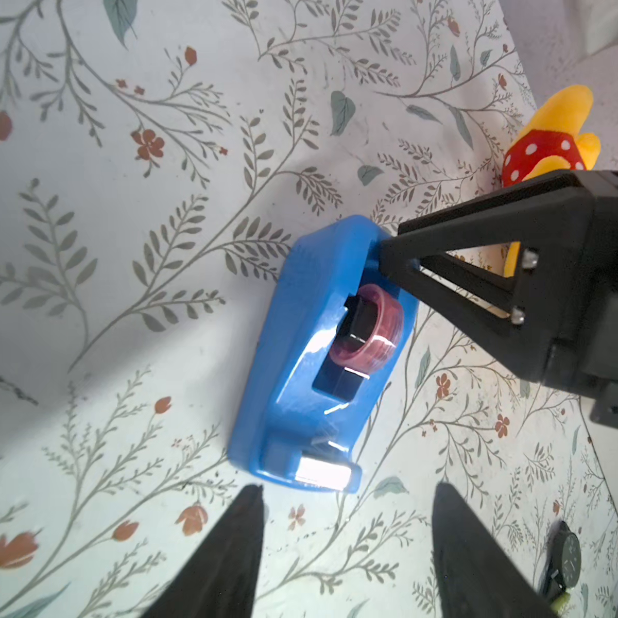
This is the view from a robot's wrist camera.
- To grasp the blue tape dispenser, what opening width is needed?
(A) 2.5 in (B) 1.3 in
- (A)
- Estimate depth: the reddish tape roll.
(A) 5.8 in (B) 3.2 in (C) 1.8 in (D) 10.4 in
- (A)
